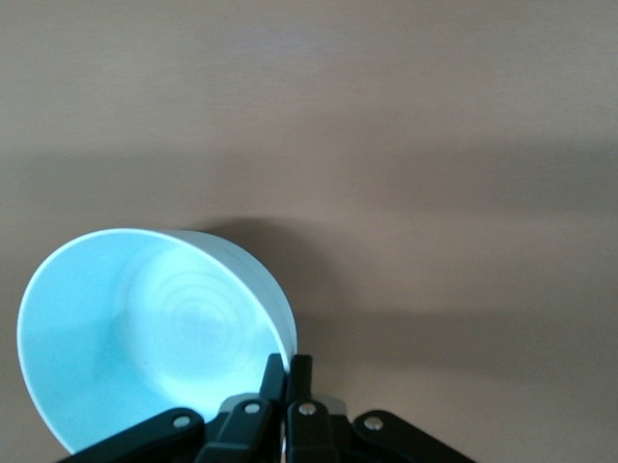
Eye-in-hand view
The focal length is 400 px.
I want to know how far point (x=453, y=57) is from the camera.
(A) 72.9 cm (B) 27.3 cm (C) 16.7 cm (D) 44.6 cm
C
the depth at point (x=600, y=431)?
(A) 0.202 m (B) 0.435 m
A
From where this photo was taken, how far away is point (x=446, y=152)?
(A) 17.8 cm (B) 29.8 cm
A
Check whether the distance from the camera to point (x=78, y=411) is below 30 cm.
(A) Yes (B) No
A
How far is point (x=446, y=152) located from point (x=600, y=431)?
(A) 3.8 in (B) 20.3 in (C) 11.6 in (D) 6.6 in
D
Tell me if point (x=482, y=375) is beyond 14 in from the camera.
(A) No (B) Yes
A
